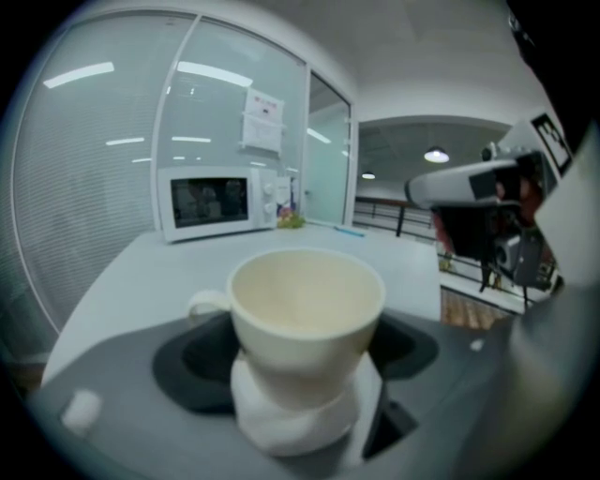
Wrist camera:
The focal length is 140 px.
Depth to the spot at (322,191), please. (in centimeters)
That's 198.2 centimeters.
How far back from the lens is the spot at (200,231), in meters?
About 0.431 meters from the camera.
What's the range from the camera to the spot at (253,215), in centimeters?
The spot at (253,215) sits about 52.8 centimeters away.
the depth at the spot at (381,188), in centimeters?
That's 458.5 centimeters.
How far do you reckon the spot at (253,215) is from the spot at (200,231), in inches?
I get 8.0 inches.
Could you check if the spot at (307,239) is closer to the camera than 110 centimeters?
yep
